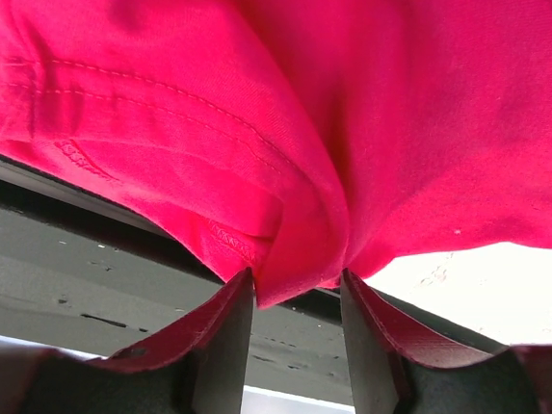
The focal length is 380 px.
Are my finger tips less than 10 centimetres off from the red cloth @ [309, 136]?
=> yes
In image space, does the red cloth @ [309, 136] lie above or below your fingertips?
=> above
